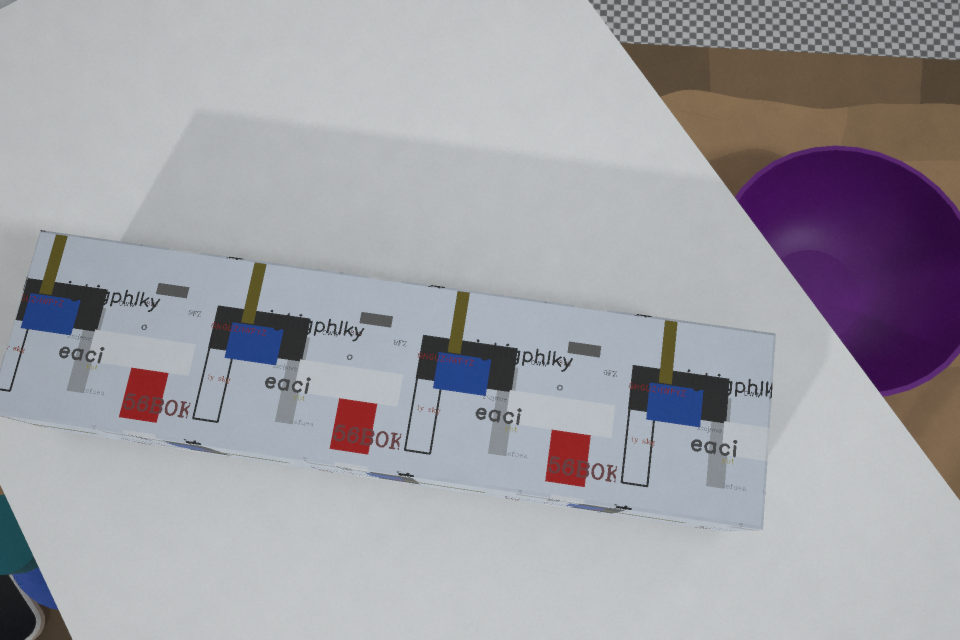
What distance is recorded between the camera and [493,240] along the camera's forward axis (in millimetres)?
257

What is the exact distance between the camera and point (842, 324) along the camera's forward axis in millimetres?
550

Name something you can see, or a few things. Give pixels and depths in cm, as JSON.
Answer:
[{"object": "box", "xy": [394, 381], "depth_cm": 20.9}]

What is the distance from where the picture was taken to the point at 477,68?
271 mm

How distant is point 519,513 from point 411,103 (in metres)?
0.13

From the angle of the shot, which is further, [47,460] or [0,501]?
[0,501]

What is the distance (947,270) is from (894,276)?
0.03m

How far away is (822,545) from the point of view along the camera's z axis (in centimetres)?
23.4

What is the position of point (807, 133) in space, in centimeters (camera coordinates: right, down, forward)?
(22.3, -12.7, 58.8)

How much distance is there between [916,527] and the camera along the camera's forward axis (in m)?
0.23

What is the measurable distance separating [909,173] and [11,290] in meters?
0.48

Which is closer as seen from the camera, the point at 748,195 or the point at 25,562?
the point at 25,562

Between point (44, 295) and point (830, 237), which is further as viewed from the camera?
point (830, 237)

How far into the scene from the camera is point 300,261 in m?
0.26

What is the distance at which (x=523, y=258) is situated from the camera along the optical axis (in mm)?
256

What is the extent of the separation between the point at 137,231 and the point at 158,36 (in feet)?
0.22

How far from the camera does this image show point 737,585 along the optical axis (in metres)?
0.23

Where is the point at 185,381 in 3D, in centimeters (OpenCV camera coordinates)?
(-7.2, 1.5, 21.0)
